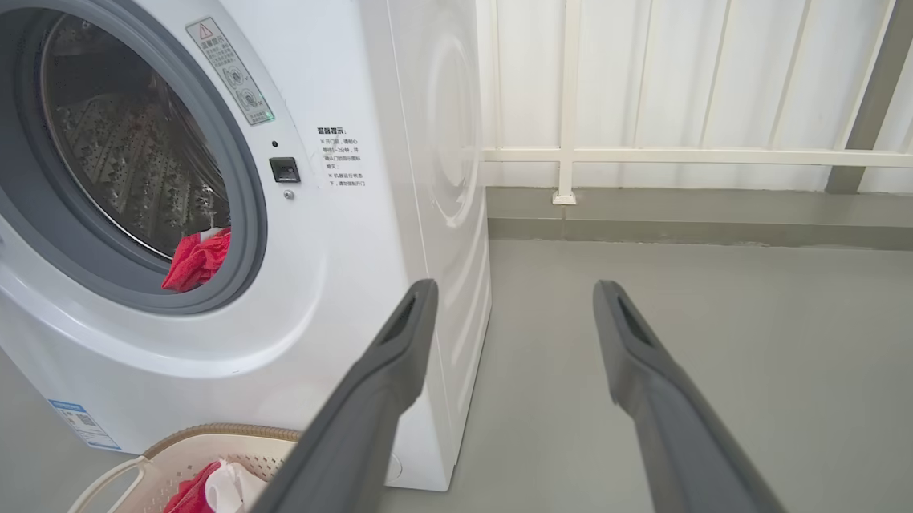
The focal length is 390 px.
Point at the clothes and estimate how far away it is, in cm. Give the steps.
Location: (196, 260)
Opposite edges: (185, 291), (210, 230)
Size in the image = sqrt((210 - 185)**2 + (291 - 230)**2) = 66 px
True size ~ 8.2 cm
Depth = focal length * true size / size in the image = 390 * 8.2 / 66 = 48.5 cm
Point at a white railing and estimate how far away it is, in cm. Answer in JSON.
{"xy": [711, 155], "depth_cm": 121.2}
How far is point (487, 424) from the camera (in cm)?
68.1
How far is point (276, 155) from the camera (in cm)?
34.3
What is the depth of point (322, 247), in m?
0.373
